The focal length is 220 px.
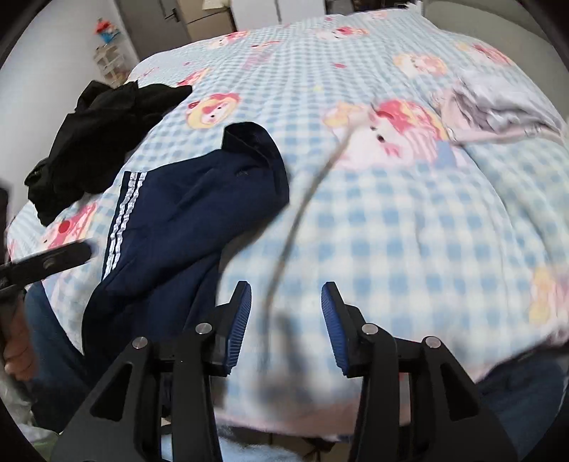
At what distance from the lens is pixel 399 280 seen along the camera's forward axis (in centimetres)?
14.3

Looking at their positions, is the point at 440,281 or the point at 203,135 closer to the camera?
the point at 440,281

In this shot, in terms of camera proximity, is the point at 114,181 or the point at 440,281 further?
the point at 114,181

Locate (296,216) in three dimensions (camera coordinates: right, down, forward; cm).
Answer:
(1.2, -1.4, 18.9)

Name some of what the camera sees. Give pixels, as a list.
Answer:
- pale grey garment (498, 106)
- thin dark cord (305, 205)
- black garment (103, 135)

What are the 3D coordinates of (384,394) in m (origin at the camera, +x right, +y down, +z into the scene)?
(0.029, 0.046, 0.044)

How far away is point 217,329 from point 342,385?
0.100m

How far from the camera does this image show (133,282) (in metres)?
0.154

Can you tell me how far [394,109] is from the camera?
0.291m

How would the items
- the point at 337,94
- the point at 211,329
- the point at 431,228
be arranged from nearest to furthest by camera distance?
the point at 211,329 → the point at 431,228 → the point at 337,94

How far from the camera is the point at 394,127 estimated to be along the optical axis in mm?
263

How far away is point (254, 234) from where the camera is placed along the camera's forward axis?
18.6cm

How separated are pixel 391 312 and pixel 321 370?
6.3 cm

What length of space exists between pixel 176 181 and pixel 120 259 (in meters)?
0.114

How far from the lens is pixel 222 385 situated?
12.7 cm

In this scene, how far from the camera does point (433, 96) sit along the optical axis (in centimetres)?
28.0

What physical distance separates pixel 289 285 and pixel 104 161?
15.99 inches

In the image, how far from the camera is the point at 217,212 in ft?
0.608
